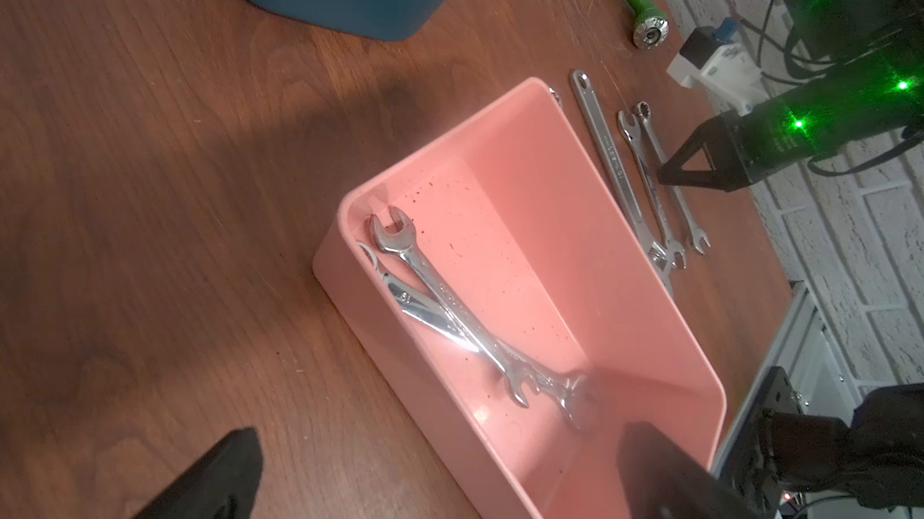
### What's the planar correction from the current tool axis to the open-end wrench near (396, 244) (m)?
In the gripper's frame, pointing the fingers straight at the open-end wrench near (396, 244) calls for a shift of 0.030 metres left and 0.034 metres down.

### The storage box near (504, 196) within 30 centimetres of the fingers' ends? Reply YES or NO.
YES

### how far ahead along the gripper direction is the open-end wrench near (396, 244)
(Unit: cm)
Something like 13.8 centimetres.

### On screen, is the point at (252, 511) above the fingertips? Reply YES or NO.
NO.

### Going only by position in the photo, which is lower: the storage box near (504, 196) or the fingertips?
In the photo, the fingertips appear lower than the storage box near (504, 196).

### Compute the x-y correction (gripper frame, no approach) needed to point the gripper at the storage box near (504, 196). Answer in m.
The sideways and vertical offset from the gripper's axis to the storage box near (504, 196) is 0.042 metres right and 0.030 metres down.

